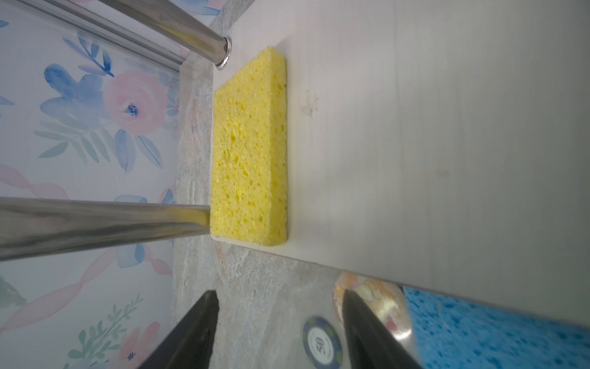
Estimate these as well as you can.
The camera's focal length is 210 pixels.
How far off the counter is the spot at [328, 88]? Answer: Its height is 6.5 cm.
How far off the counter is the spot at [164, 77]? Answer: It's 1.9 cm up.
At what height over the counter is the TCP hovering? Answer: The drop is 9.6 cm.
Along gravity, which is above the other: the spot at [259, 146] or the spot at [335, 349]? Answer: The spot at [259, 146] is higher.
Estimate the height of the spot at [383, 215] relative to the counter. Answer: It's 6.5 cm up.
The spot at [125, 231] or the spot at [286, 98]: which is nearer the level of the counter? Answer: It's the spot at [286, 98].
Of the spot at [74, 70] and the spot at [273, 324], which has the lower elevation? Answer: The spot at [273, 324] is lower.
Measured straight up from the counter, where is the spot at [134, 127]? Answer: Its height is 7.4 cm.
